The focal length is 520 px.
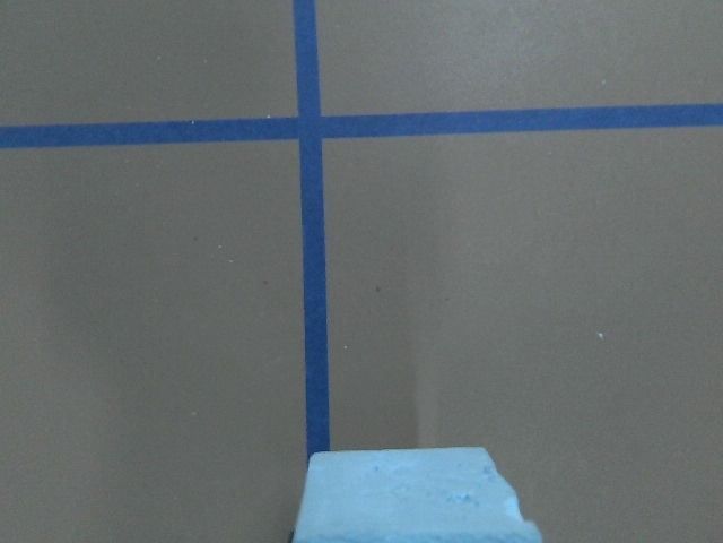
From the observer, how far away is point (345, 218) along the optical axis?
0.23 metres

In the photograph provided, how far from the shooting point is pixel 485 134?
23.0cm

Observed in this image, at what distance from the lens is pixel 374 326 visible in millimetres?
228

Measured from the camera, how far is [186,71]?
233 millimetres

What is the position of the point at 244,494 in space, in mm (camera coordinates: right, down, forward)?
(-51, 97, 225)

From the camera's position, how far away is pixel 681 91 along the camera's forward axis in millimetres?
230

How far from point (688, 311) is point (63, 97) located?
0.29m

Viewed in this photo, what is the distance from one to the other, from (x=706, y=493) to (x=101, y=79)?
322 mm

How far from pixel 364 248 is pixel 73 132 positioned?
0.14 m

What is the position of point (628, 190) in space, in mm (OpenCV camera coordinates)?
(117, -35, 229)

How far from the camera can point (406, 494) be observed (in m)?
0.14

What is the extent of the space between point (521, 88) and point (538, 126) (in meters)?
0.02

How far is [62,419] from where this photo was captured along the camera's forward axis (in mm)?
227

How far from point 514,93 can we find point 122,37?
177 millimetres

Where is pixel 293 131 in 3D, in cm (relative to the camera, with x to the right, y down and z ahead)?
(-3.0, -6.1, 23.1)

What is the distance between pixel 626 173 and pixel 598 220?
2.4 cm

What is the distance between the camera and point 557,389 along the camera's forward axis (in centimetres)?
22.6

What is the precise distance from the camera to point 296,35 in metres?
0.23
